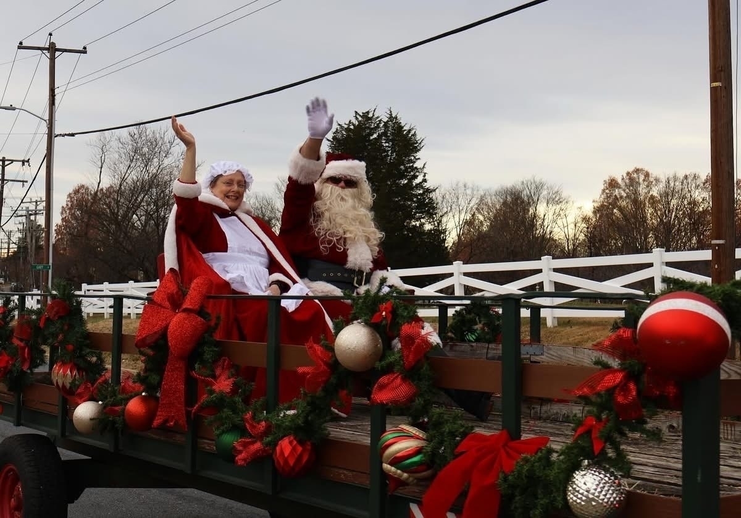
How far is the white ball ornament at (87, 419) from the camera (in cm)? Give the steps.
Endpoints: (87, 400), (87, 434)
True size: about 15.4 cm
Size in the image = 434 - 400 = 34 px
Focal length: about 810 px
Distance from the camera = focal length * true size / size in the image = 810 * 15.4 / 34 = 366.9 cm
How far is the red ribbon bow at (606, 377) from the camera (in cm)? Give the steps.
Endpoints: (623, 327), (623, 420)
True size: about 21.8 cm
Size in the image = 420 - 327 = 93 px
Distance from the camera = focal length * true size / size in the image = 810 * 21.8 / 93 = 189.9 cm
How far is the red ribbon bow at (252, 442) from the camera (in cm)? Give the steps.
Endpoints: (248, 411), (248, 463)
True size: about 18.8 cm
Size in the image = 463 - 411 = 52 px
Distance from the camera = focal length * true size / size in the image = 810 * 18.8 / 52 = 292.8 cm
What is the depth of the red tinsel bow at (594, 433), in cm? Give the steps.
Endpoints: (592, 415), (574, 441)
True size: about 7.4 cm
Size in the image = sqrt((592 - 574)^2 + (441 - 415)^2) = 32 px
Distance from the camera = focal length * true size / size in the image = 810 * 7.4 / 32 = 187.3 cm
